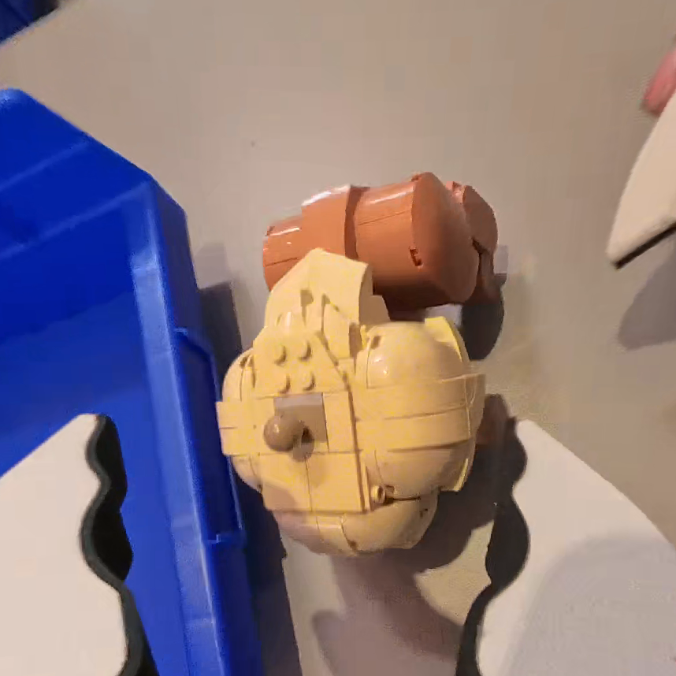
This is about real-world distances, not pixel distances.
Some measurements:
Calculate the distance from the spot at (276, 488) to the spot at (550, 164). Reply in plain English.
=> The distance is about 16.5 centimeters.
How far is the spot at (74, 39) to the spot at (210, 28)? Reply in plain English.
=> About 8.4 centimeters apart.
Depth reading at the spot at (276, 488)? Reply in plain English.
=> Looks like 17.5 centimeters.
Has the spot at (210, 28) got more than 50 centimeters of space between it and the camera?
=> No
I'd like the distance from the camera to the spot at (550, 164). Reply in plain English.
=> About 26.1 centimeters from the camera.
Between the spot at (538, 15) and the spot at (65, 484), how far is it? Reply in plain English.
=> The distance is about 26.3 centimeters.
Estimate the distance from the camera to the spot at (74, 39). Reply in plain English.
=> I'd say 37.0 centimeters.
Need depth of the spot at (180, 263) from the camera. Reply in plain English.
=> 25.5 centimeters.
